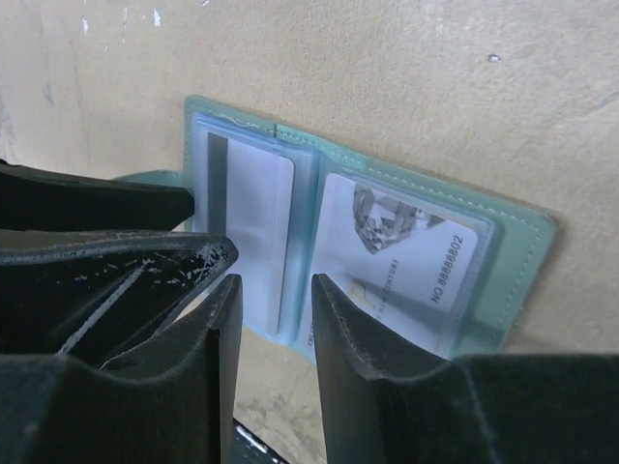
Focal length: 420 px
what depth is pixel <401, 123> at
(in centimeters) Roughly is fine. The depth is 14 centimeters.
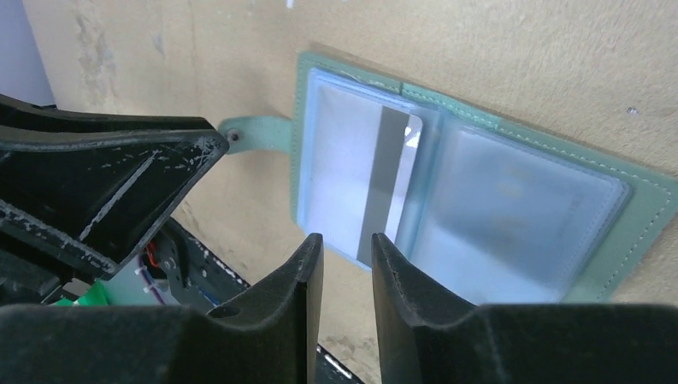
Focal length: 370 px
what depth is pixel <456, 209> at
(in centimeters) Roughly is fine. The depth is 15 centimeters.
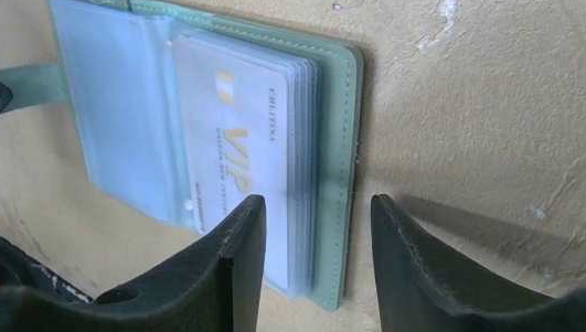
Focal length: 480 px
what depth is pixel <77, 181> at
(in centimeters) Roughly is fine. The depth is 29 centimeters.
